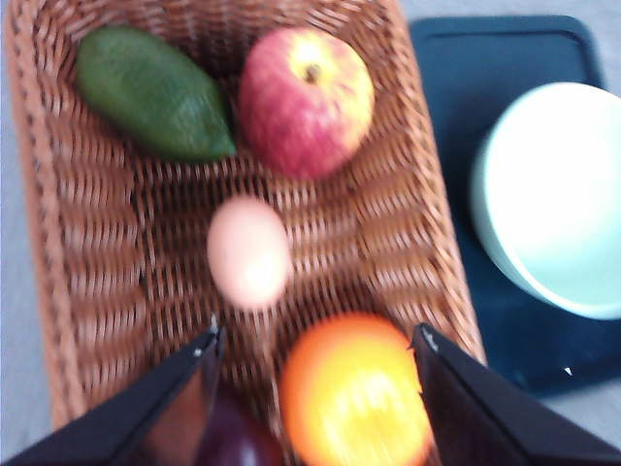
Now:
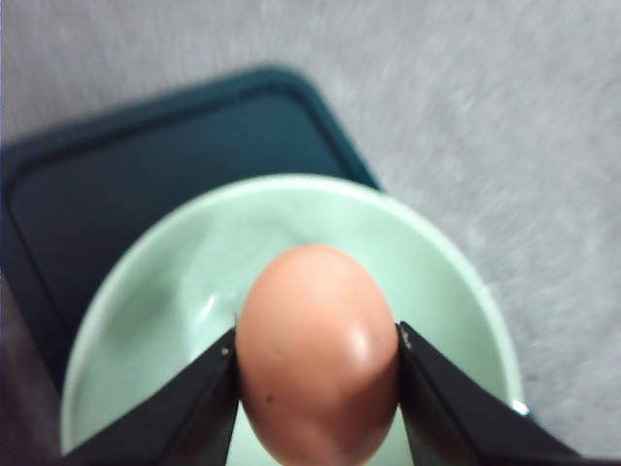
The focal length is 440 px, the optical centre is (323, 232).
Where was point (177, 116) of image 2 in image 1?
[511, 37]
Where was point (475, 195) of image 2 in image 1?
out of view
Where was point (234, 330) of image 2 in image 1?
on the gripper
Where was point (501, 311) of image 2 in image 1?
out of view
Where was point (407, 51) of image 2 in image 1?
out of view
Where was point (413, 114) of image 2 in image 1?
out of view
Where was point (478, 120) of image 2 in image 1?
out of view
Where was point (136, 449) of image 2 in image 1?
on the gripper
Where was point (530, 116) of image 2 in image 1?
out of view
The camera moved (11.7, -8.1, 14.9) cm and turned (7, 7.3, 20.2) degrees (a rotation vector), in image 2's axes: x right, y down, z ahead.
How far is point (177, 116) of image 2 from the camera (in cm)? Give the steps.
Match in image 1: (511, 37)
Lens distortion: small
Without the rotation = (511, 37) rotated by (-7, -7.3, -20.2) degrees = (379, 64)
Disparity in x = 379 - 177 = 202 px
Pixels from centre = 379 - 323 = 56 px
Depth = (focal length * move right - pixels from centre * move ahead) / disparity = (440 * 11.7 - 56 * 14.9) / 202 = (5148 - 834.4) / 202 = 4313.6 / 202 = 21.4 cm
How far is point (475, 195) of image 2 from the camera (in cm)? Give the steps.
Match in image 1: out of view, so can't triangulate
Depth ≈ 25.4 cm
